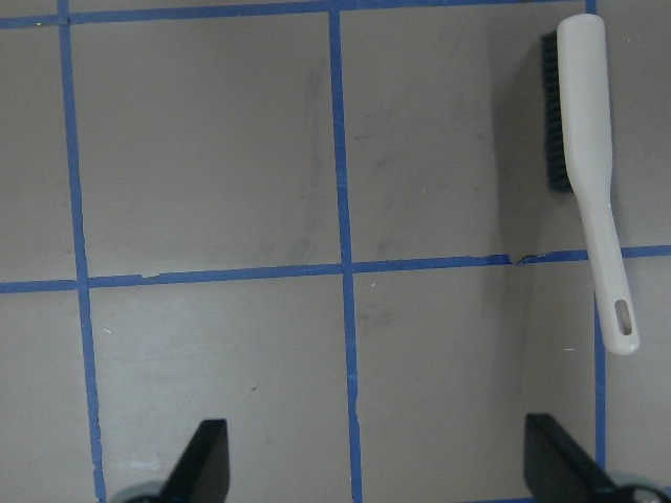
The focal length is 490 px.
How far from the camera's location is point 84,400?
0.454m

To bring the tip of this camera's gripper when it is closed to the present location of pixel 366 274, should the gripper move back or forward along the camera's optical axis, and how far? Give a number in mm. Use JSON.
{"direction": "forward", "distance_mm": 291}

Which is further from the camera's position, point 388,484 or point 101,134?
point 388,484

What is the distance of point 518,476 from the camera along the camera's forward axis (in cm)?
46.8

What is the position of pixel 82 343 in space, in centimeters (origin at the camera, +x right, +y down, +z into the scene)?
(-23.6, 8.3, 45.0)

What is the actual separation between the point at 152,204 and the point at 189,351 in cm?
13.9

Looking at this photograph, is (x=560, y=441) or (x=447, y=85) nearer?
(x=560, y=441)

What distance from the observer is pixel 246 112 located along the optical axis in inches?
17.31

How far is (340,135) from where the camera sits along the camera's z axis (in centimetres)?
44.3

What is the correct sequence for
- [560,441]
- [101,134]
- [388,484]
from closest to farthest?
[560,441] < [101,134] < [388,484]

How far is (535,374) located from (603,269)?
13.1 centimetres

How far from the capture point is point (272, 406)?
1.503 ft

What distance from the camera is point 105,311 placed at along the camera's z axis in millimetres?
449

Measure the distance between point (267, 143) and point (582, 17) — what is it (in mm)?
279

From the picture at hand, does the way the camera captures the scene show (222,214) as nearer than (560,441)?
No

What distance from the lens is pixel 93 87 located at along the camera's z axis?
43.4 cm

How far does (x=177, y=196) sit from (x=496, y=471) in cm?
39.7

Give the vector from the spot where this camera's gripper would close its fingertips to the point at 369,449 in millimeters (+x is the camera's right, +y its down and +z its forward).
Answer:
(19, 129, 302)

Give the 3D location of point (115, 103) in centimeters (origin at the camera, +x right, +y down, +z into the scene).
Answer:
(-19.8, -13.5, 43.6)

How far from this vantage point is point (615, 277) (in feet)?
1.247

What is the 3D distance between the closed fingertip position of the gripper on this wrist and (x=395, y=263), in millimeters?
298

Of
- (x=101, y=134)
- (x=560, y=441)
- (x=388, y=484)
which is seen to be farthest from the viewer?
(x=388, y=484)

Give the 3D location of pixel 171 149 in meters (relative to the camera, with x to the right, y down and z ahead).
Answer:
(-0.150, -0.094, 0.440)

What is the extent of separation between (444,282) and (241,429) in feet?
0.771

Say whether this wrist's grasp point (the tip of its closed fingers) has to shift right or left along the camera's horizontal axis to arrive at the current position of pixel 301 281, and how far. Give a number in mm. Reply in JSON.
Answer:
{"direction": "left", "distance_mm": 45}

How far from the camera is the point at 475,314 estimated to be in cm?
45.6

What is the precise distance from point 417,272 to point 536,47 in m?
0.232
